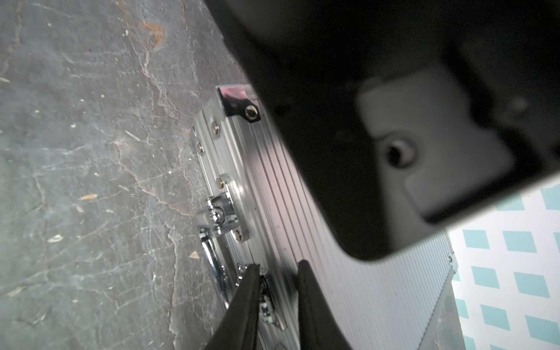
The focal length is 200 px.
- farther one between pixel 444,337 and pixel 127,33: pixel 444,337
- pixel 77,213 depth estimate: 10.2 cm
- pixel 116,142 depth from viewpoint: 11.7 cm
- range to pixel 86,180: 10.6 cm
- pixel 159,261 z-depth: 11.7 cm
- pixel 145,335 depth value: 10.8 cm
